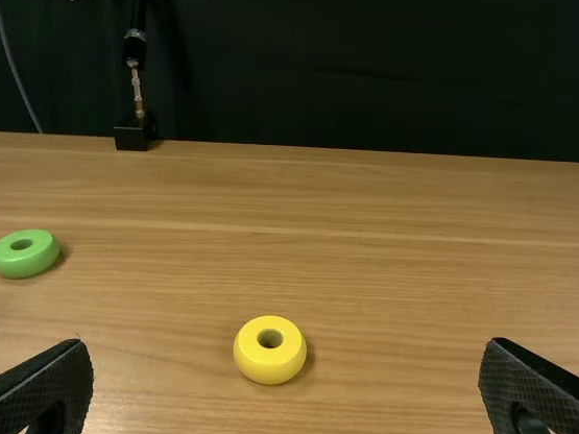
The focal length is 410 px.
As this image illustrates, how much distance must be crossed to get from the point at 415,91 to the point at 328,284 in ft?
1.445

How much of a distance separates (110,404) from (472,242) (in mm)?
358

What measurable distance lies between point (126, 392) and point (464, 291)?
0.279 meters

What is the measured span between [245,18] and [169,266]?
443mm

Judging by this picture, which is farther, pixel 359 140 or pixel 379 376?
pixel 359 140

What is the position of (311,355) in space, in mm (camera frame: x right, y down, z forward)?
(15, 98, 288)

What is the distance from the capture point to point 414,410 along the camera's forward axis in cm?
25.6

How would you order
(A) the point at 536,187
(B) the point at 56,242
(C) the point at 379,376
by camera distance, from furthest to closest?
1. (A) the point at 536,187
2. (B) the point at 56,242
3. (C) the point at 379,376

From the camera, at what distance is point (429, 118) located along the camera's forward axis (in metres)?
0.682

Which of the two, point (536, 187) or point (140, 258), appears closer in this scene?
point (140, 258)

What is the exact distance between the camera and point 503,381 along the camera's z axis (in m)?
0.085

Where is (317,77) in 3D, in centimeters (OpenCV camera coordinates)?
(4.6, -22.8, 66.2)

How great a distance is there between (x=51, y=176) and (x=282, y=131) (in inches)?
14.56

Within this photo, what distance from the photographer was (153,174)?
514mm

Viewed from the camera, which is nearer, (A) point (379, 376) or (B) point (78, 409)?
(B) point (78, 409)

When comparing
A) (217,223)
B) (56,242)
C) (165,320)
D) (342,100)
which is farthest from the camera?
(342,100)

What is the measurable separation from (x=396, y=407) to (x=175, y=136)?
0.609 m

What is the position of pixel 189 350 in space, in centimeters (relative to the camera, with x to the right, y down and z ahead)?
(-7.1, 9.4, 28.5)

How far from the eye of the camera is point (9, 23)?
62.2 centimetres

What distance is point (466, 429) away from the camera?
24.7 cm

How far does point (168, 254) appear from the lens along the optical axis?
14.90 inches

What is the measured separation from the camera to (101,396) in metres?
0.251

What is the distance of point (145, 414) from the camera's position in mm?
242
